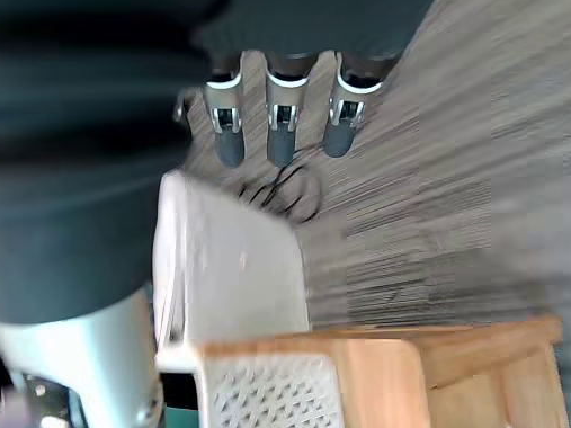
camera depth of the spot at pixel <157, 149> - 7 centimeters
measured depth of the spot at pixel <470, 104> - 86 centimeters
the spot at pixel <291, 117> observed depth - 17 centimeters
